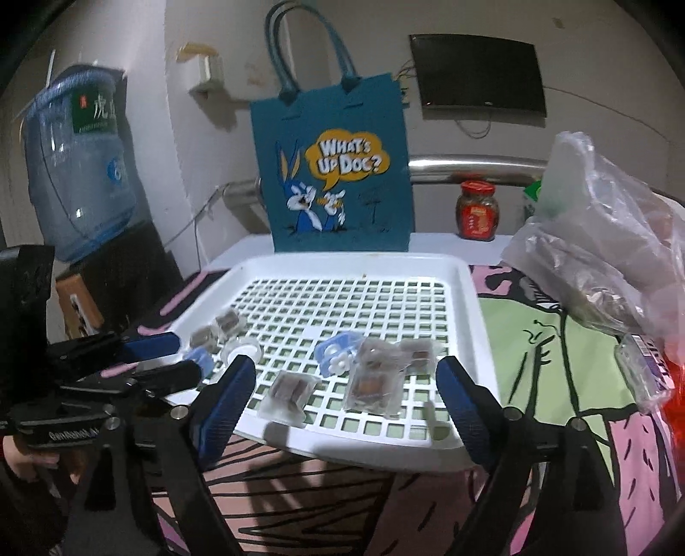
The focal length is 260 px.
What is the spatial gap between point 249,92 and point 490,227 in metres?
0.730

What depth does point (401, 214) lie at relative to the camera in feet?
1.331

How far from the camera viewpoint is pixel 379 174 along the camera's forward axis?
386 mm

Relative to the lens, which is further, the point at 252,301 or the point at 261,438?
the point at 252,301

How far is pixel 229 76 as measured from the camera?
0.484 meters

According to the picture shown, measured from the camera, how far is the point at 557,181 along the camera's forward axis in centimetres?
21.8

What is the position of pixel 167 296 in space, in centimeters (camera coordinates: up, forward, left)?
(-1.7, 39.4, 31.7)

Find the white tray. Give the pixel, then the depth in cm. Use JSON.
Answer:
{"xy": [466, 273], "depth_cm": 26.7}

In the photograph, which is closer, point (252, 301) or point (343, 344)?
point (343, 344)

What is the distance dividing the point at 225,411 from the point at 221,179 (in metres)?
0.610

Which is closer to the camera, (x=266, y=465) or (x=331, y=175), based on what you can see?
(x=266, y=465)

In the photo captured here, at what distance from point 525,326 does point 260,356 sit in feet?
0.882

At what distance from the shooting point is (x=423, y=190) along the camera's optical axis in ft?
4.563

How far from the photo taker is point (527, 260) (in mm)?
279

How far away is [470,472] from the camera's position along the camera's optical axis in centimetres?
12.4

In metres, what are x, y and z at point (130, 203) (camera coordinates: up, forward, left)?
(0.176, 0.394, 0.448)

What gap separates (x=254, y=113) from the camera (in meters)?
0.365

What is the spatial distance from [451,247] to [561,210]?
8.03 inches
